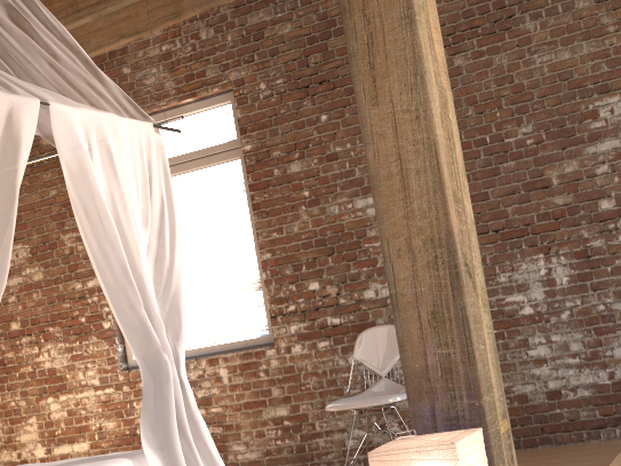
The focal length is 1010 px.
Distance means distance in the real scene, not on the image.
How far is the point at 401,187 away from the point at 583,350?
2765 mm

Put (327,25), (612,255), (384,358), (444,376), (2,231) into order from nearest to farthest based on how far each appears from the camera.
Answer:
(444,376), (2,231), (612,255), (384,358), (327,25)

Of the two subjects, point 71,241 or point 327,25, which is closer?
point 327,25

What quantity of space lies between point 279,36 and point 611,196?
2.46 m

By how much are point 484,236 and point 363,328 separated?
1.00 metres

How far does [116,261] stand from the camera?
4.63 metres

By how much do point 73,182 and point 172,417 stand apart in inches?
47.2

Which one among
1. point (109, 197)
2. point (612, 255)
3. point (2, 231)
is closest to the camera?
point (2, 231)

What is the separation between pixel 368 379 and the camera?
6.32m

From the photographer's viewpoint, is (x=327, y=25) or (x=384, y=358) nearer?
(x=384, y=358)

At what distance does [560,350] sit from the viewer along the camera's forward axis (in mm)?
6004

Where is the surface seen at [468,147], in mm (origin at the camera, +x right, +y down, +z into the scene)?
(978, -530, 6277)

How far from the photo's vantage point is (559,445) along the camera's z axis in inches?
236

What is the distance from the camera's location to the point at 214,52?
23.2ft

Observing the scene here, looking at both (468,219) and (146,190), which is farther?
(146,190)

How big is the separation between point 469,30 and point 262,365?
2.59 m

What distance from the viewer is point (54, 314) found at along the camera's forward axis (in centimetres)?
764

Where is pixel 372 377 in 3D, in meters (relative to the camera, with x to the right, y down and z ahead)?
(0.41, 0.94, 6.52)

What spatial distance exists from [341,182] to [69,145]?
251 cm

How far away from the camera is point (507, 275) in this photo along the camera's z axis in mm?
6155

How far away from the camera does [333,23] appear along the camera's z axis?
669 centimetres

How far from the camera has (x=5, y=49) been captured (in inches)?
191

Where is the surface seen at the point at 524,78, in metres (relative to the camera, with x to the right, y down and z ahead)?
(1.29, -0.93, 6.14)
